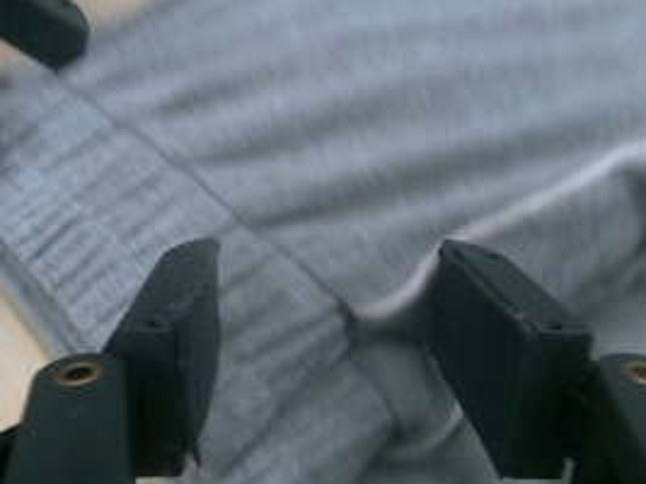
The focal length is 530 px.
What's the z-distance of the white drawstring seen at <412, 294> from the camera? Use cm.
I'd say 13.7 centimetres.
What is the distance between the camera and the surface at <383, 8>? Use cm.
About 22.1 centimetres from the camera.
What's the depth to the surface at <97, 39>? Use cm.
It's roughly 22.1 centimetres from the lens.
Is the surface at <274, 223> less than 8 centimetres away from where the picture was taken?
no
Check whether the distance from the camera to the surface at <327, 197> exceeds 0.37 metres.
no
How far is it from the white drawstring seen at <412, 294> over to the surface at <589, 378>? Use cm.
That's roughly 6.7 centimetres.
